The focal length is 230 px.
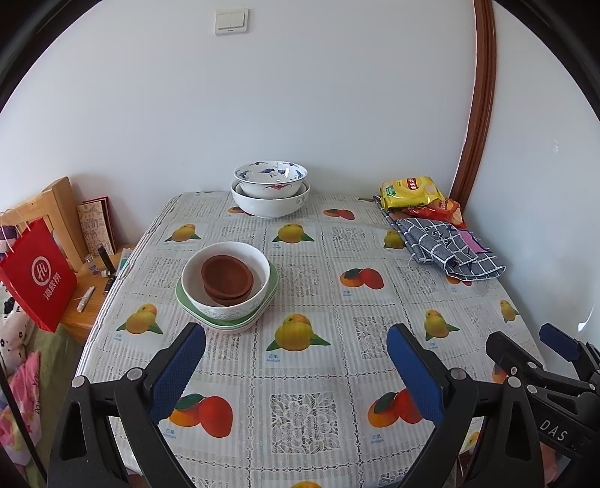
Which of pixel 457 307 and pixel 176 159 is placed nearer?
pixel 457 307

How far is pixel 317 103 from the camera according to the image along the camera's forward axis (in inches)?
20.67

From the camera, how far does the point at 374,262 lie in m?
0.451

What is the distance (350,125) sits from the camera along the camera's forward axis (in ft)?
1.865

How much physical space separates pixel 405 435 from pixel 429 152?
2.564ft

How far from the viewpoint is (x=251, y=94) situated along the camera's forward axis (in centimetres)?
49.4

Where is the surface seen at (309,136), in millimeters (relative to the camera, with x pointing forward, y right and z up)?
(584, 38, 351)

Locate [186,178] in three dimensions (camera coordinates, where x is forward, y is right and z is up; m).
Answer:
(0.618, -0.333, 0.253)

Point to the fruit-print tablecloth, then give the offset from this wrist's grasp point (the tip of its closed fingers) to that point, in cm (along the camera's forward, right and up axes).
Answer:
(300, 375), offset (13.8, 0.6, -11.0)

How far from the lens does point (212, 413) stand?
0.217 meters

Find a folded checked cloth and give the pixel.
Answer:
(450,248)

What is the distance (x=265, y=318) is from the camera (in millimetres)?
336

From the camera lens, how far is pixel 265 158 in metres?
0.612

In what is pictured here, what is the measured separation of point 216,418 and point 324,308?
227 millimetres

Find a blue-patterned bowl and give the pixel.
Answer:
(271, 178)

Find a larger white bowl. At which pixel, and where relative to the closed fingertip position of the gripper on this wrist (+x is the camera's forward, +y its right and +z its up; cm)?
(270, 205), offset (35.8, -5.5, 15.6)

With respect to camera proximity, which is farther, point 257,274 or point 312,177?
point 312,177

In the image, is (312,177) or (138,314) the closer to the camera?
(138,314)

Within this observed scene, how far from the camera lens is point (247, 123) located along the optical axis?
1.791 ft

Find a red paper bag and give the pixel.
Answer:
[36, 274]

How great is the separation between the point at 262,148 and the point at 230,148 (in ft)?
0.305

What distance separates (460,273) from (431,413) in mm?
471
